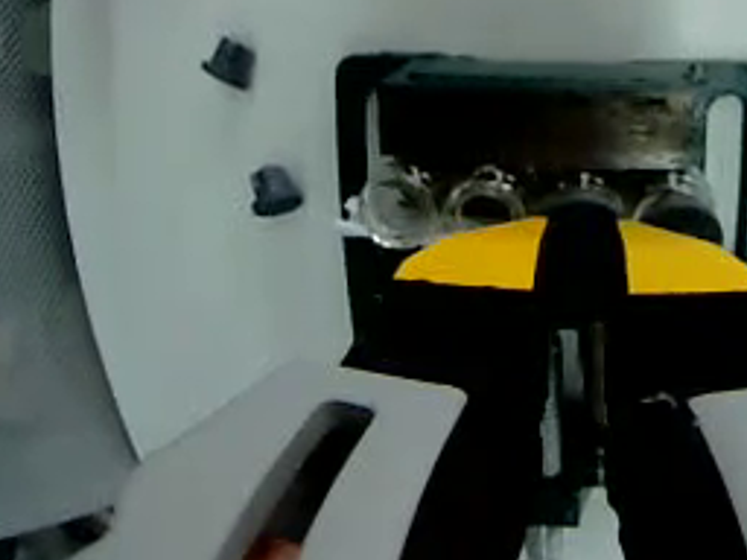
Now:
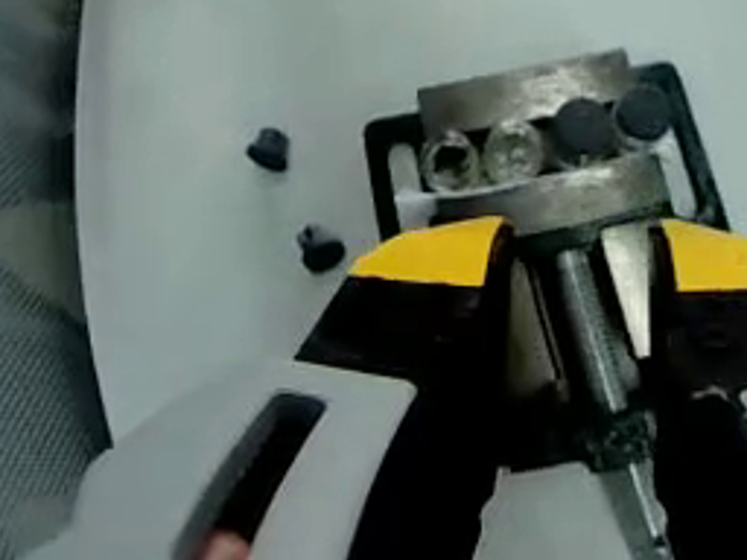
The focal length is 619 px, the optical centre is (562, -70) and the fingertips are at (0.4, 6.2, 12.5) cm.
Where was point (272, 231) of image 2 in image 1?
[230, 160]
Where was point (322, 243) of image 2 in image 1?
[283, 194]
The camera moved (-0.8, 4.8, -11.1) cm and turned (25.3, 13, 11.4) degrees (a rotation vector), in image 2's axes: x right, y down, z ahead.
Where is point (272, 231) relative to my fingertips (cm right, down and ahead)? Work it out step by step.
Same point in image 1: (230, 160)
Lens distortion: large, but it has little effect on this depth
Corrected for the turn = (230, 160) rotated by (-25.3, -13, -11.4) degrees = (-62, 815)
Disparity in y = 815 - 231 = 584 px
Pixels from centre = 815 - (-70) = 885 px
Depth = (focal length × move down - pixels from centre × move ahead) / disparity = (619 × 4.8 - 885 × (-11.1)) / 584 = (2971.2 - (-9823.5)) / 584 = 12794.7 / 584 = 21.9 cm
Right of the camera ≈ -12.3 cm
Down from the camera ≈ 12.8 cm
Offset = (right, down, depth) - fingertips = (-12.3, 12.8, 21.9) - (0.4, 6.2, 12.5) = (-12.7, 6.6, 9.4) cm
Between the fingers? no
